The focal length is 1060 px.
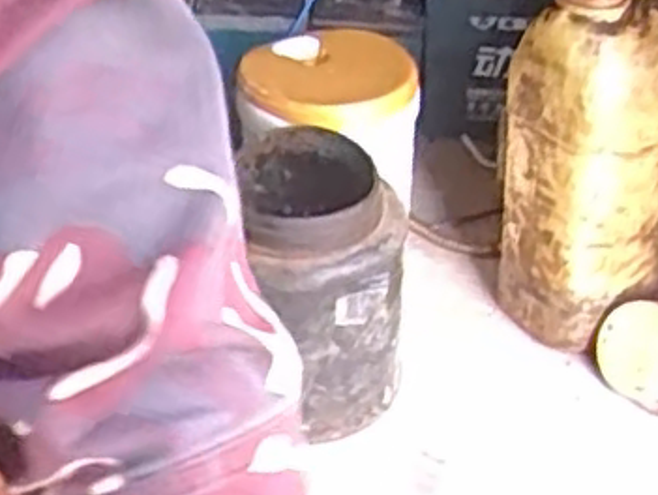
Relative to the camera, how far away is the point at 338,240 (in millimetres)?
627

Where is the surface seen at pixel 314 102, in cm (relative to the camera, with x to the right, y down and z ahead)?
(-1.0, -9.8, 73.3)

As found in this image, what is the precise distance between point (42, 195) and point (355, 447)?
0.439 meters

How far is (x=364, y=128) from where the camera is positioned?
0.720 metres

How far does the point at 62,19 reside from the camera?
29.7 centimetres

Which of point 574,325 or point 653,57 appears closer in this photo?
point 653,57

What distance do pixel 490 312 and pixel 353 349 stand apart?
0.585 feet

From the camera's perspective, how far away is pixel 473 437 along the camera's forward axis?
709mm

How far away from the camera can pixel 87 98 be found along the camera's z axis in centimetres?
30.6

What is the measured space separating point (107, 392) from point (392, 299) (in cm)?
39.2

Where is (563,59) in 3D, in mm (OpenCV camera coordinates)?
(144, -116, 656)

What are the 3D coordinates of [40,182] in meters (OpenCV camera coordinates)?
(-0.078, -0.017, 0.296)

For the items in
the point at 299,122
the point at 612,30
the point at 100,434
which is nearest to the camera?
the point at 100,434

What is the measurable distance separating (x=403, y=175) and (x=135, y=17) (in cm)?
49.7

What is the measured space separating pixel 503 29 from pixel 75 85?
0.683 metres

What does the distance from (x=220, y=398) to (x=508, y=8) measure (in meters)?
0.681

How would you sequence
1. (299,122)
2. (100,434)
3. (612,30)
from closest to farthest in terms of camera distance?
(100,434)
(612,30)
(299,122)

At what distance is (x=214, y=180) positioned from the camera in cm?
31.4

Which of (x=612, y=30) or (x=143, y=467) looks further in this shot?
(x=612, y=30)

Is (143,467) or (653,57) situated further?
(653,57)

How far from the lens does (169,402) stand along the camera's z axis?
0.981 feet

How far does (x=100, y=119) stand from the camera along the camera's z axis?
307 millimetres

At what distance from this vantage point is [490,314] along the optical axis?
2.650 ft
